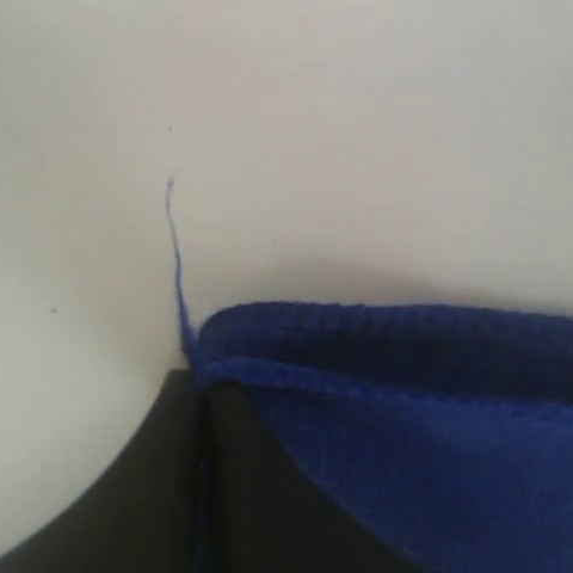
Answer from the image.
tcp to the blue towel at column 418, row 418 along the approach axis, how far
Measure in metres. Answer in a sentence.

Along the tool axis, the blue towel at column 418, row 418 sits beyond the tool tip by 0.007 metres.

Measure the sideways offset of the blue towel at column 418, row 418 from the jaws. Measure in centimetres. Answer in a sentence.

The arm's lateral step to align the jaws with the blue towel at column 418, row 418 is 4.8 centimetres right.

